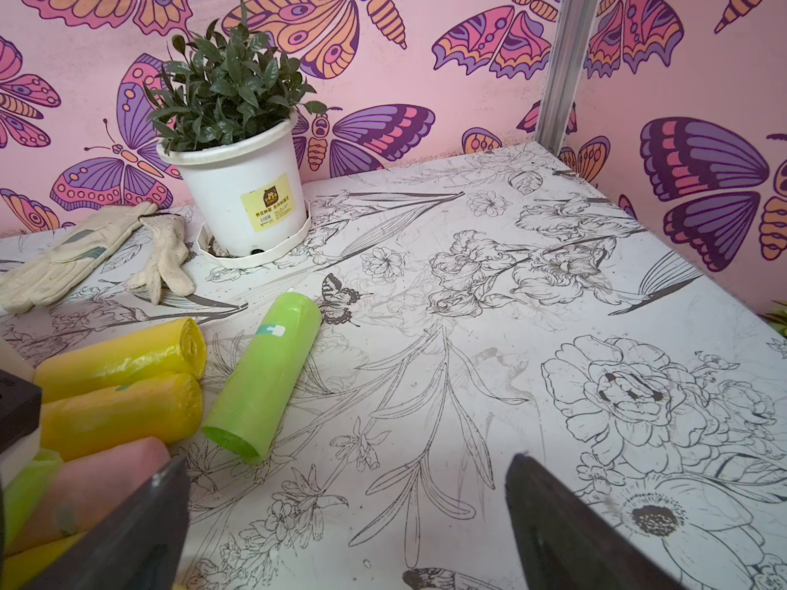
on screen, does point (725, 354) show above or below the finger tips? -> In the frame, point (725, 354) is above the finger tips.
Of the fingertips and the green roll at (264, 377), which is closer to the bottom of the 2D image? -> The fingertips are closer to the bottom edge than the green roll at (264, 377).
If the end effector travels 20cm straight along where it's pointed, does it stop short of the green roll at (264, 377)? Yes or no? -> no
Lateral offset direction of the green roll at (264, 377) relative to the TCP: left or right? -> I'm going with left.
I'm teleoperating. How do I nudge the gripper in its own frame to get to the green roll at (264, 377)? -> You'd move 6.7cm left, 8.3cm down and 13.9cm forward.
